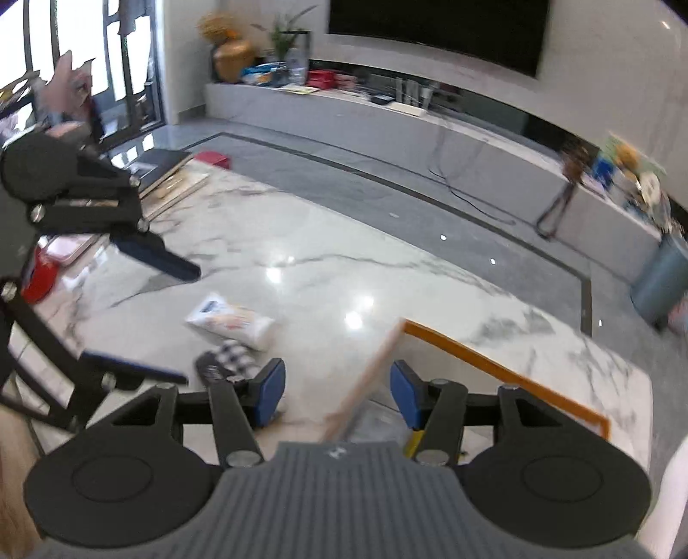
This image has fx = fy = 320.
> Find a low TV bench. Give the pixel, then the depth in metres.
(x=431, y=129), 1.391 metres
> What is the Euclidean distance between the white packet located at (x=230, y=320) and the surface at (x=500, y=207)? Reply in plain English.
~1.476 metres
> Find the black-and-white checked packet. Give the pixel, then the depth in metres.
(x=225, y=360), 0.319 metres
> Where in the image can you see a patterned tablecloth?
I can't find the patterned tablecloth in this picture.
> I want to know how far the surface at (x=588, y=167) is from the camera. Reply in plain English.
It's 1.194 metres away.
